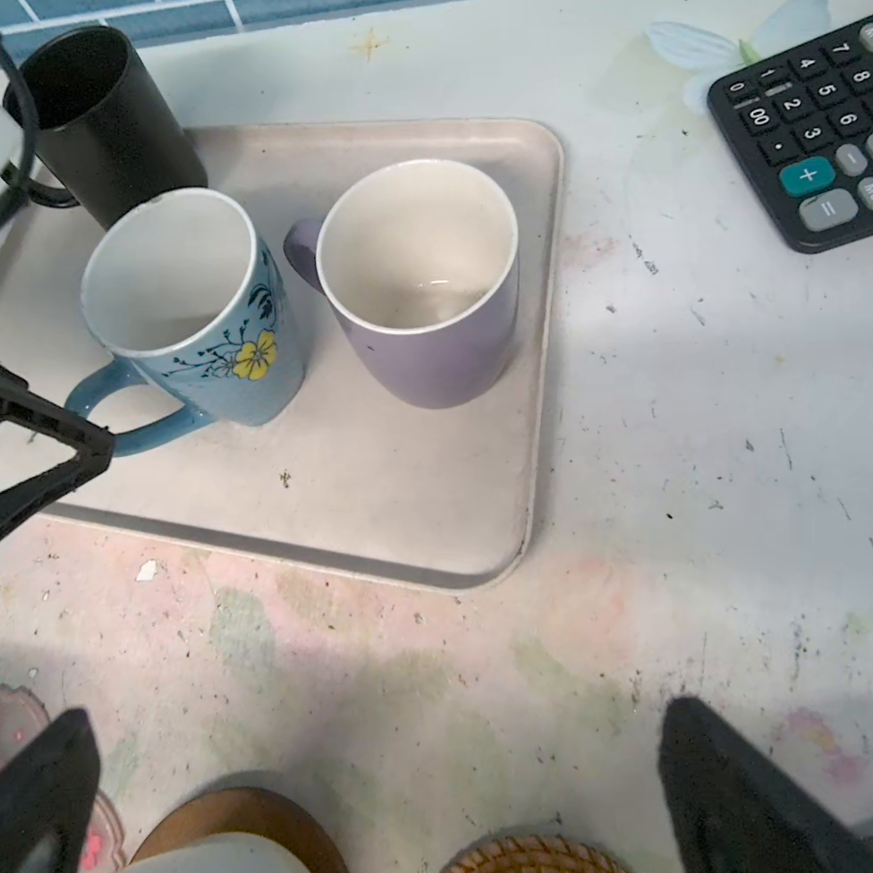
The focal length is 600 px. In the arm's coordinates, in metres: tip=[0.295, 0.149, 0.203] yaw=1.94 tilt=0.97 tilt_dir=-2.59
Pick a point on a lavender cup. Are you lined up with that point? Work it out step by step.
Lavender cup: at (407, 258)
Spot straight below the gripper: (476, 728)
Error right in the picture: about -0.016 m
Error up in the picture: about 0.211 m
Picture right, in the arm's axes = (cos(yaw), sin(yaw)) = (cos(1.94), sin(1.94)) = (-0.361, 0.933)
Picture up, in the arm's axes = (-sin(yaw), cos(yaw)) = (-0.933, -0.361)
Move = error right * picture right + error up * picture up = -0.016 * (-0.361, 0.933) + 0.211 * (-0.933, -0.361) = (-0.191, -0.091) m
Target = tip + move = (0.295, 0.149) + (-0.191, -0.091) = (0.104, 0.058) m
Distance to move = sqrt((-0.191)^2 + (-0.091)^2) = 0.212 m
Lined up (within 0.02 m)? 0.212 >= 0.02, so no
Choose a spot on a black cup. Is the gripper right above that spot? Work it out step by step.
Black cup: at (115, 149)
Spot straight below the gripper: (476, 728)
Error right in the picture: about -0.177 m
Error up in the picture: about 0.279 m
Picture right, in the arm's axes = (cos(yaw), sin(yaw)) = (cos(1.94), sin(1.94)) = (-0.361, 0.933)
Picture up, in the arm's axes = (-sin(yaw), cos(yaw)) = (-0.933, -0.361)
Move = error right * picture right + error up * picture up = -0.177 * (-0.361, 0.933) + 0.279 * (-0.933, -0.361) = (-0.196, -0.266) m
Target = tip + move = (0.295, 0.149) + (-0.196, -0.266) = (0.099, -0.117) m
Distance to move = sqrt((-0.196)^2 + (-0.266)^2) = 0.330 m
Lined up (within 0.02 m)? 0.330 >= 0.02, so no
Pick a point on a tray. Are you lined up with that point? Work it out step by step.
Tray: at (384, 488)
Spot straight below the gripper: (476, 728)
Error right in the picture: about -0.038 m
Error up in the picture: about 0.102 m
Picture right, in the arm's axes = (cos(yaw), sin(yaw)) = (cos(1.94), sin(1.94)) = (-0.361, 0.933)
Picture up, in the arm's axes = (-sin(yaw), cos(yaw)) = (-0.933, -0.361)
Move = error right * picture right + error up * picture up = -0.038 * (-0.361, 0.933) + 0.102 * (-0.933, -0.361) = (-0.081, -0.072) m
Target = tip + move = (0.295, 0.149) + (-0.081, -0.072) = (0.214, 0.077) m
Distance to move = sqrt((-0.081)^2 + (-0.072)^2) = 0.108 m
Lined up (within 0.02 m)? 0.108 >= 0.02, so no
